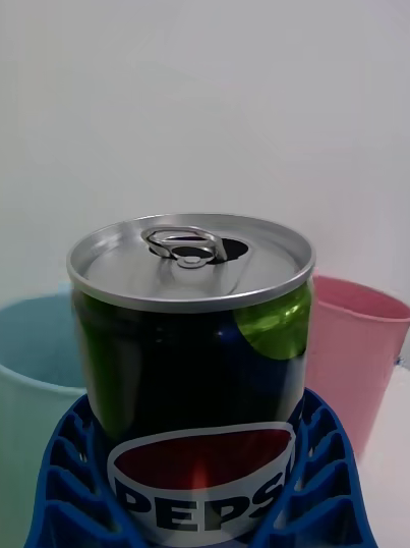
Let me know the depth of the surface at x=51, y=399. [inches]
Around 9.3in
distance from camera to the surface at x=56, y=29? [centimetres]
Around 30.8cm
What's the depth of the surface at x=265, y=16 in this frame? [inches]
Around 16.4in
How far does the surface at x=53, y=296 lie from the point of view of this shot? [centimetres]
Around 36.1cm
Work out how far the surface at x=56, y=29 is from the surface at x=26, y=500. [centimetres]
Around 34.6cm
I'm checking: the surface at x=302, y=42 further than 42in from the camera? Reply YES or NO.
NO
